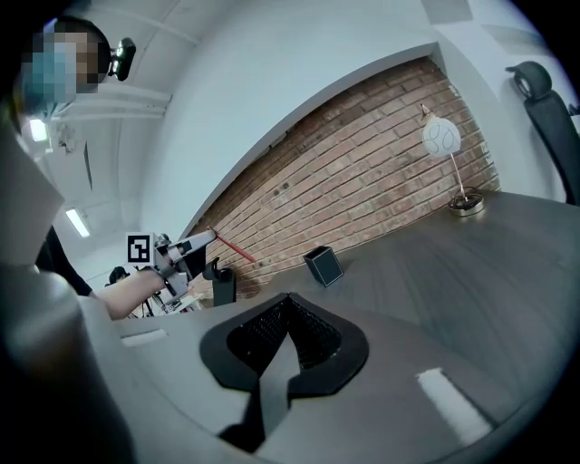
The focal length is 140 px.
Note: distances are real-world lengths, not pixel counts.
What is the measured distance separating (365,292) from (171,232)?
1872mm

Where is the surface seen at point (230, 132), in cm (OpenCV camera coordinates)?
(-33.1, -51.3, 61.9)

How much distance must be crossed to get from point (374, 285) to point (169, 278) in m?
0.48

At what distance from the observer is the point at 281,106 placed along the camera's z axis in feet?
1.56

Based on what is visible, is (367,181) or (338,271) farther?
(367,181)

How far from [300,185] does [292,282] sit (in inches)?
19.03

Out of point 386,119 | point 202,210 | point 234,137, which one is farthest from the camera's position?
point 202,210

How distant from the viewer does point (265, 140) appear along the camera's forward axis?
59.0cm

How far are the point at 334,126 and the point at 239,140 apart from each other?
47.3cm

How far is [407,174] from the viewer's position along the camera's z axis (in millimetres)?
459

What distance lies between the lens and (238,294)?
118.1 centimetres

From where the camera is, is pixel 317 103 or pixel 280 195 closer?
pixel 317 103

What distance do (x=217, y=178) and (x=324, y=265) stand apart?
75.6 centimetres

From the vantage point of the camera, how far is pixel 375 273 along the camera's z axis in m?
0.37

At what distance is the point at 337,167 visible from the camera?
0.58m

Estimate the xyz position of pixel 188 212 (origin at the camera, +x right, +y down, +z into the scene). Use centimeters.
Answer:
(-87.9, -12.4, 99.5)

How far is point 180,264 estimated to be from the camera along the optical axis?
23.7 cm

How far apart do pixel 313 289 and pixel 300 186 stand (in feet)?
1.60

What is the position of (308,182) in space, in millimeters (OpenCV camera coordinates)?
(84, -222, 659)

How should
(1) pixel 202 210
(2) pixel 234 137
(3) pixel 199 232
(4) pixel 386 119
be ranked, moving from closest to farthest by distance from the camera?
(4) pixel 386 119 → (2) pixel 234 137 → (1) pixel 202 210 → (3) pixel 199 232

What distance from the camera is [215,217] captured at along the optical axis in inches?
40.83

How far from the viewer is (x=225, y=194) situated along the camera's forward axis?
0.92 meters

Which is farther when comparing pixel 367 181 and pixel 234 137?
pixel 234 137
